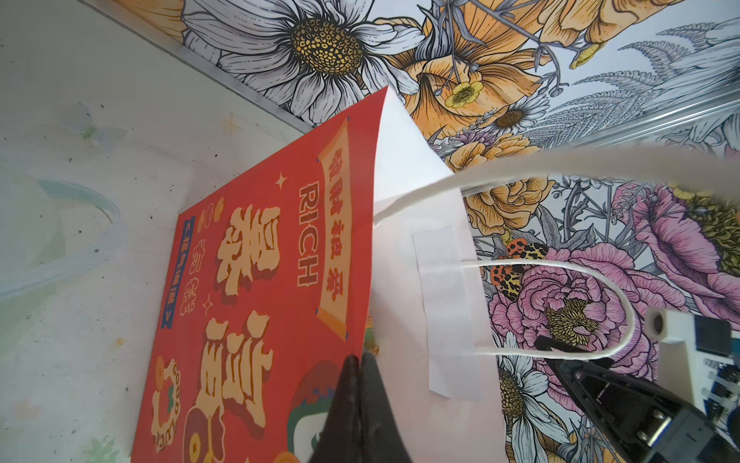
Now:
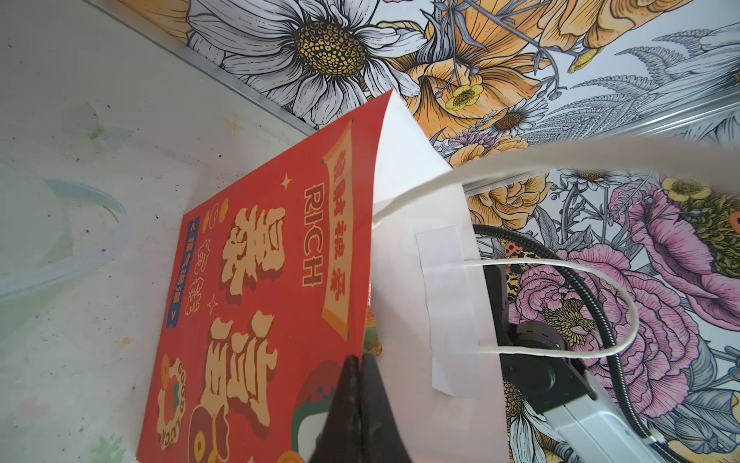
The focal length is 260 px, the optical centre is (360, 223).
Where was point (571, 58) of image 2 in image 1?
[573, 53]
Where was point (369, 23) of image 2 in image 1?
[366, 20]
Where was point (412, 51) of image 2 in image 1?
[410, 48]
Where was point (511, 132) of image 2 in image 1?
[512, 130]
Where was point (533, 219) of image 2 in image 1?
[535, 218]
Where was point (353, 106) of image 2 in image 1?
[350, 104]
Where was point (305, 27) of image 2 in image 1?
[301, 25]
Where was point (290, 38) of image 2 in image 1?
[286, 36]
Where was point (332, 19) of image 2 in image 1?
[328, 16]
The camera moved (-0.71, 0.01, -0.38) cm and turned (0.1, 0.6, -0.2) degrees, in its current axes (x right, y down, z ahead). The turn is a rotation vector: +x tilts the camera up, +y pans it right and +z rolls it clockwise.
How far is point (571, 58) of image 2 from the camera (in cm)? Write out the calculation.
Same point in image 1: (573, 53)
Lens distortion: small, but non-square pixels can throw off triangulation
Depth ~ 41.8 cm
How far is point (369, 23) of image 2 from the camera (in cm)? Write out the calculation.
Same point in image 1: (366, 20)
Lens distortion: small, but non-square pixels can throw off triangulation
Depth ~ 34.6 cm
